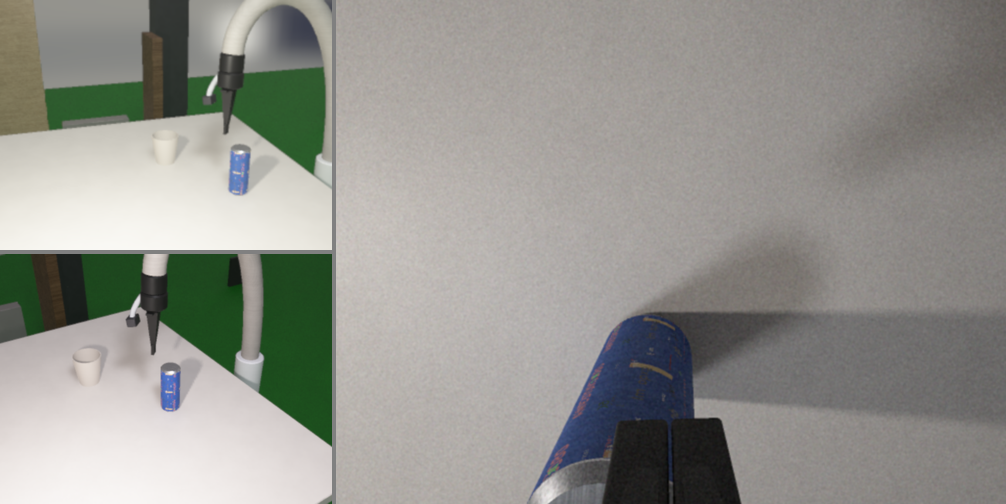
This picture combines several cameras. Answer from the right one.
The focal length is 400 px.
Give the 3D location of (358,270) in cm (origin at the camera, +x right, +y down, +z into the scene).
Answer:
(-18.7, 1.1, 24.2)

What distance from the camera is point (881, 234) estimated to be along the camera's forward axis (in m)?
0.228

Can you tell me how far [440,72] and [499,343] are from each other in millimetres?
158

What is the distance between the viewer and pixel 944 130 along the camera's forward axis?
0.218 metres

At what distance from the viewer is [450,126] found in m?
0.226

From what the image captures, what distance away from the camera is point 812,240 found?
230 mm

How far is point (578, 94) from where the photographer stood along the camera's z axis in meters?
0.221

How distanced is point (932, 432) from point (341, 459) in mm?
381

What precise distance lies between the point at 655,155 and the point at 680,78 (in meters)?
0.042

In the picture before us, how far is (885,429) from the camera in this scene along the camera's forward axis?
249mm

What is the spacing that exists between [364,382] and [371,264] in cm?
7.8

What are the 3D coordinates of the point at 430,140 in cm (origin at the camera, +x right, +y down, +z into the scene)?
(-13.6, -6.2, 22.7)

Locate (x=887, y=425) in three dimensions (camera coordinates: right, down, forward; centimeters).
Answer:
(13.5, 10.8, 24.9)

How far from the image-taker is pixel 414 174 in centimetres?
23.1

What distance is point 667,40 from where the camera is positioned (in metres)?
0.214

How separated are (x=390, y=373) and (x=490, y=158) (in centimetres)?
15.0

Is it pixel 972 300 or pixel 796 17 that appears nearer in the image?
pixel 796 17

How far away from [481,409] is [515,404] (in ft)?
0.072

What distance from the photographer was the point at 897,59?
212 millimetres
